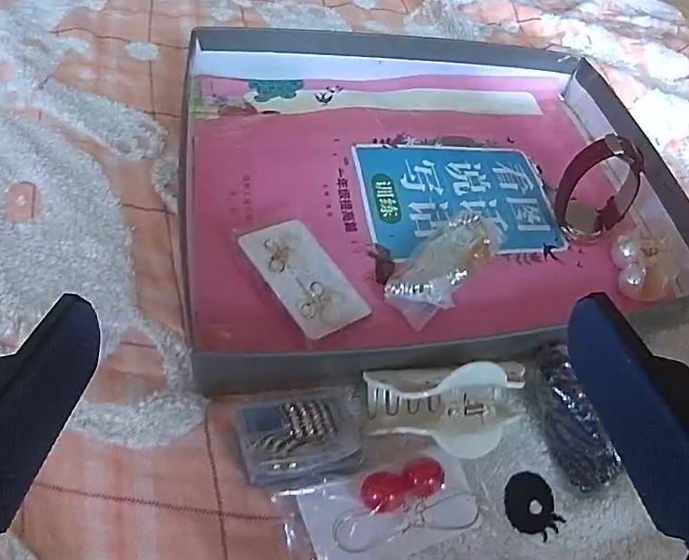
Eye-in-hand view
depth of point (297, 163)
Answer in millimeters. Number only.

328

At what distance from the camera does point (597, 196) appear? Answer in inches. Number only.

14.6

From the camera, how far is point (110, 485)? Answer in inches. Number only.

8.1

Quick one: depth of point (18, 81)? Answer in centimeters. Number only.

31.6

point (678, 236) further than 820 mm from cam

No

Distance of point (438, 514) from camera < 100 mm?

No

